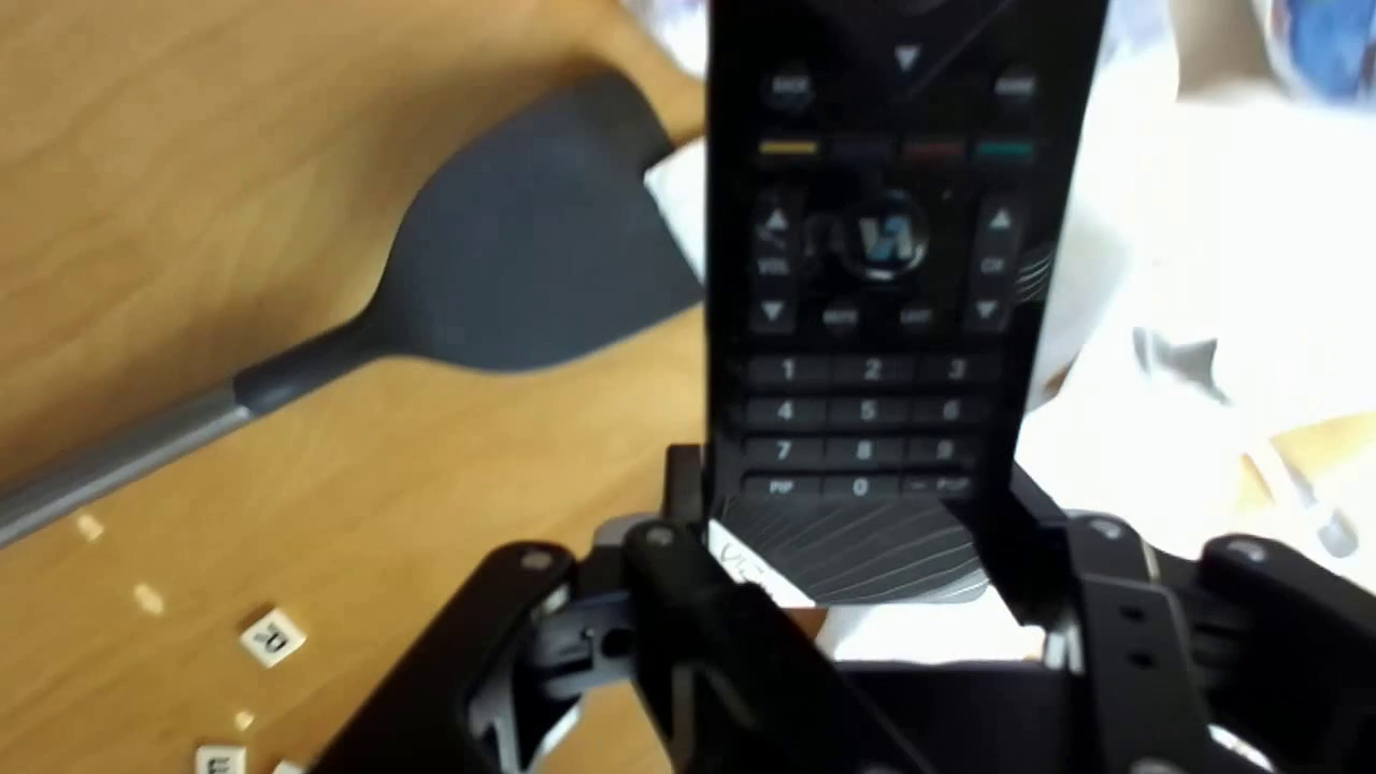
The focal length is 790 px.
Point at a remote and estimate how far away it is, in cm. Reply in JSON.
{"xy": [896, 105], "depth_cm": 11.5}
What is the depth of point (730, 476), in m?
0.139
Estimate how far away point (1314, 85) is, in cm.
27.2
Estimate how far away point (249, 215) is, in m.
0.296
